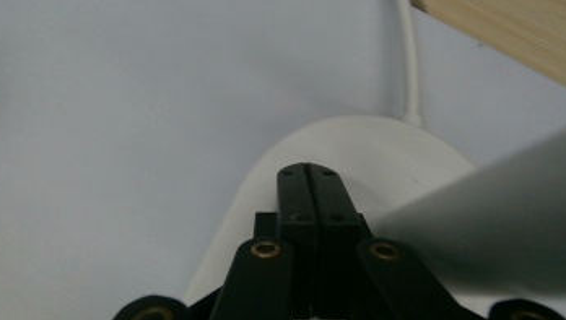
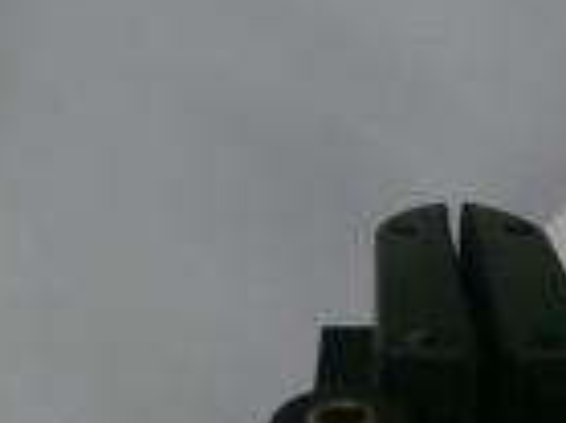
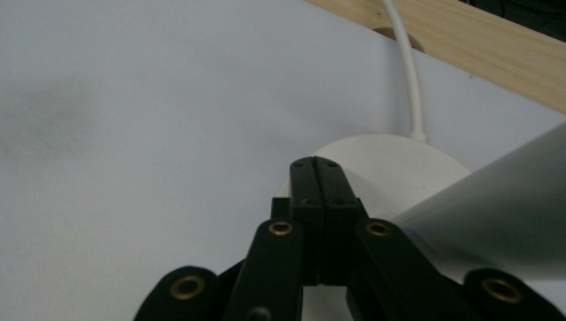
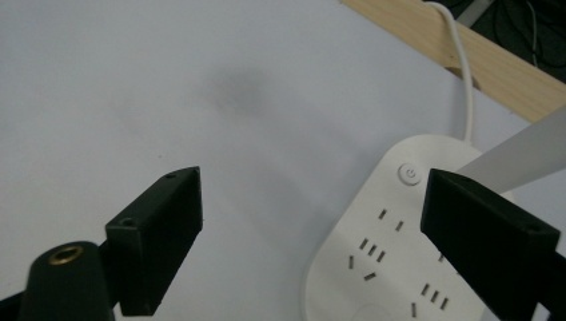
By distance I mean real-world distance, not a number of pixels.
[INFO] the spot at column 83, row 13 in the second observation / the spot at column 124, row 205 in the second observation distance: 0.05 m
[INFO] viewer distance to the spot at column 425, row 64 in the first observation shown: 0.18 m
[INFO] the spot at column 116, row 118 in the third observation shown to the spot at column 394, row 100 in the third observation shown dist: 0.16 m
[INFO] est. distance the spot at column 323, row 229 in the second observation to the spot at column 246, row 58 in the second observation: 0.04 m
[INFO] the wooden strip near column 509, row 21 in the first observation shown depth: 0.22 m
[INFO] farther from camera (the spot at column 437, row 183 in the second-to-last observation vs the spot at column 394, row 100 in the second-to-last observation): the spot at column 394, row 100 in the second-to-last observation
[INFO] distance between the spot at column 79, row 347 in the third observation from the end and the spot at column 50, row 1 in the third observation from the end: 0.08 m
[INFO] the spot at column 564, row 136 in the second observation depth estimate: 0.19 m
